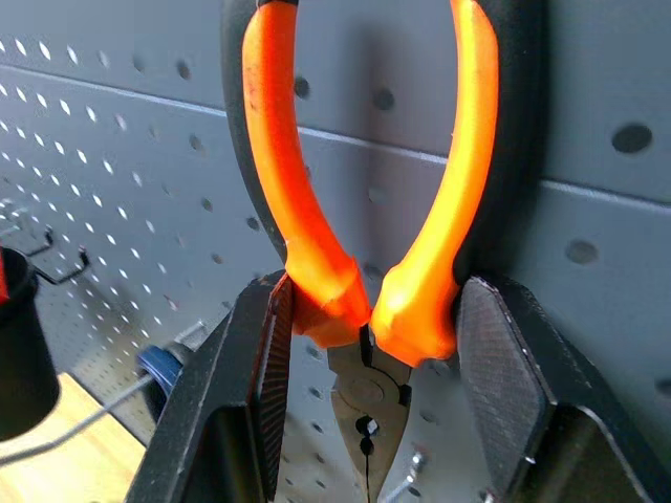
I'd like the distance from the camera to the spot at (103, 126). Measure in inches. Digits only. 6.3
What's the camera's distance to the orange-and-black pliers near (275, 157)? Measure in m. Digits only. 0.082
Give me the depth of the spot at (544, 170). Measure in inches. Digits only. 3.0
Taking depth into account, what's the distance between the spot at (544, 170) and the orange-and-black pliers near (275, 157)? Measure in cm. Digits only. 5.1
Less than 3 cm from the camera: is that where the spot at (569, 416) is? nope
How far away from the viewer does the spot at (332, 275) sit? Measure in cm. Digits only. 9.0
